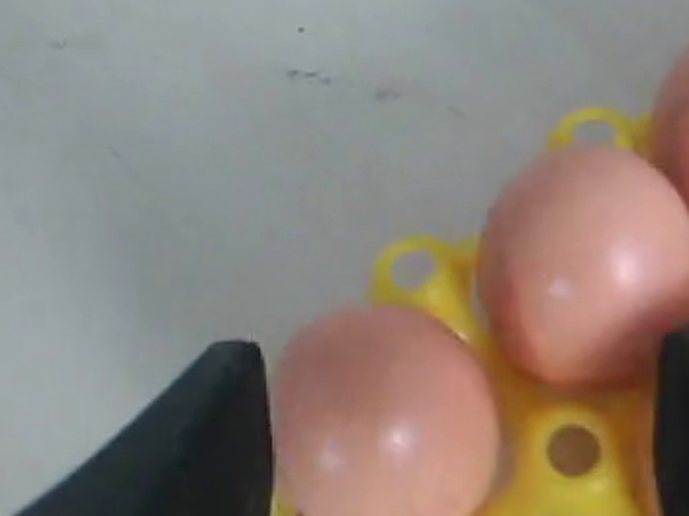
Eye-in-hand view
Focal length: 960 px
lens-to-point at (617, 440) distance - 6.9in
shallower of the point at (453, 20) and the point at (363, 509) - the point at (363, 509)
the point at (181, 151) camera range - 11.1in
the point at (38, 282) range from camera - 10.6in
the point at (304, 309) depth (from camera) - 9.9in
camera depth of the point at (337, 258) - 10.1in
